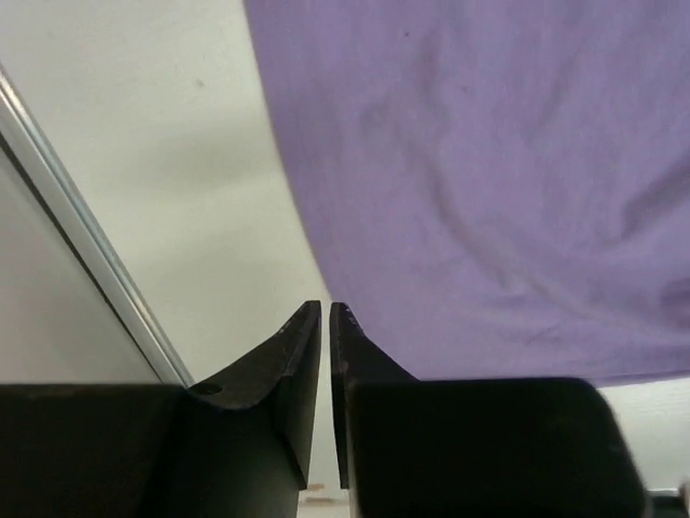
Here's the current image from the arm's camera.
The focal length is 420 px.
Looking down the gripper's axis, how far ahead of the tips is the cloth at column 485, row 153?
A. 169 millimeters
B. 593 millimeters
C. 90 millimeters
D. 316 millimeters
C
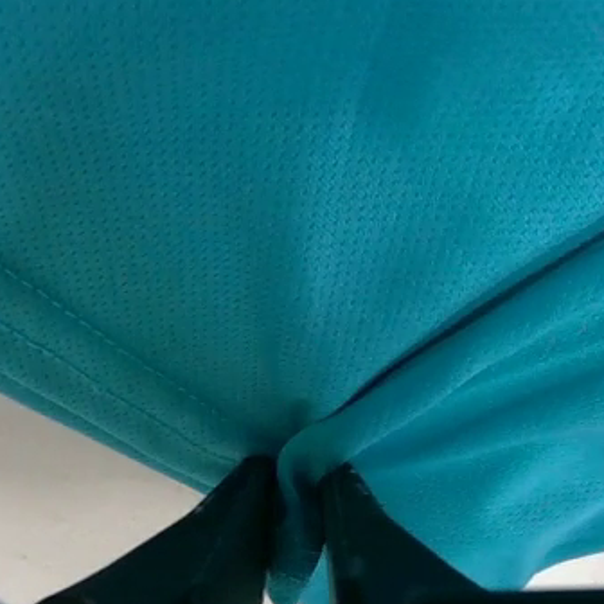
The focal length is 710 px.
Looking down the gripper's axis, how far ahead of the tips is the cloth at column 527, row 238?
6 millimeters
